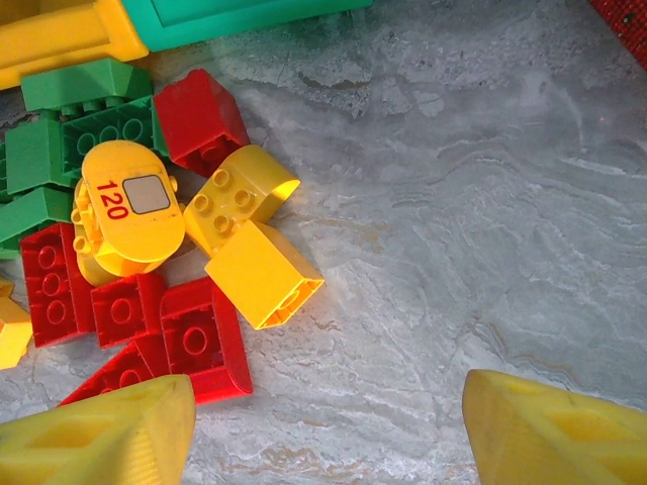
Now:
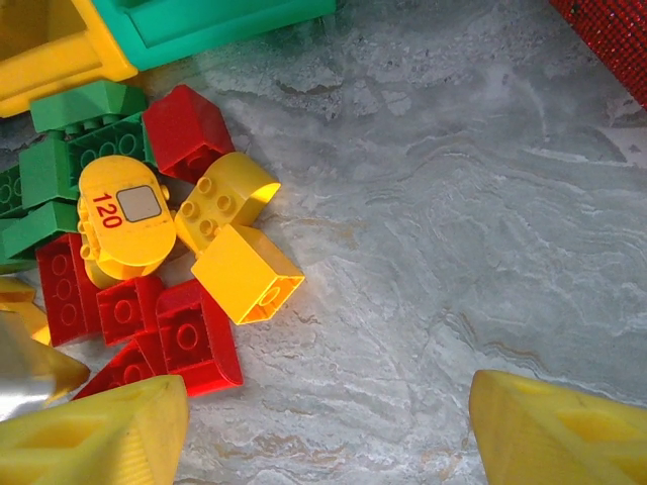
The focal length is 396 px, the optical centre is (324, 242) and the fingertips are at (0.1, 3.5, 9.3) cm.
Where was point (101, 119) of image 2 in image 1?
[103, 101]
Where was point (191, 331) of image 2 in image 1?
[199, 335]
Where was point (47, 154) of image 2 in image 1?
[38, 134]
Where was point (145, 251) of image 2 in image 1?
[151, 246]
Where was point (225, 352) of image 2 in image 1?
[237, 358]
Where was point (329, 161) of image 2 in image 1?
[354, 160]
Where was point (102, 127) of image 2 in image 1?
[104, 110]
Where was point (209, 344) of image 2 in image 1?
[221, 349]
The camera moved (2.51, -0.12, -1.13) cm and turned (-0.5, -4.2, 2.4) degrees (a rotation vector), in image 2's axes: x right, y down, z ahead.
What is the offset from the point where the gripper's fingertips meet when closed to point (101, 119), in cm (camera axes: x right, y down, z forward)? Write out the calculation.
Same point in image 1: (103, 101)
Lens distortion: small
Corrected for the turn = (103, 101) rotated by (0.5, 4.2, -2.4) degrees = (134, 111)
Parallax in x = 134 − 101 = 33 px
Pixels from centre = 134 − 324 = -190 px
Depth = (focal length × move right − pixels from centre × move ahead) / parallax = (396 × 2.51 − (-190) × (-1.13)) / 33 = (993.96 − 214.7) / 33 = 779.26 / 33 = 23.6 cm
Right of the camera ≈ -13.5 cm
Down from the camera ≈ -7.4 cm
Offset = (right, down, depth) − fingertips = (-13.5, -7.4, 23.6) − (0.1, 3.5, 9.3) = (-13.6, -10.9, 14.3) cm
Would closing now pinch that exact spot? no
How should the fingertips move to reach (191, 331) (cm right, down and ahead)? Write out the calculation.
Same point in image 1: (199, 335)
Lens distortion: small
Corrected for the turn = (199, 335) rotated by (0.5, 4.2, -2.4) degrees = (234, 334)
Parallax in x = 234 − 191 = 43 px
Pixels from centre = 234 − 324 = -90 px
Depth = (focal length × move right − pixels from centre × move ahead) / parallax = (396 × 2.51 − (-90) × (-1.13)) / 43 = (993.96 − 101.7) / 43 = 892.26 / 43 = 20.8 cm
Right of the camera = (x − centre x) × depth / focal length = (191 − 324) × 20.8 / 396 = -7.0 cm
Down from the camera = (y − centre y) × depth / focal length = (331 − 242) × 20.8 / 396 = 4.7 cm
Offset = (right, down, depth) − fingertips = (-7.0, 4.7, 20.8) − (0.1, 3.5, 9.3) = (-7.1, 1.2, 11.5) cm
Would closing now pinch that exact spot? no
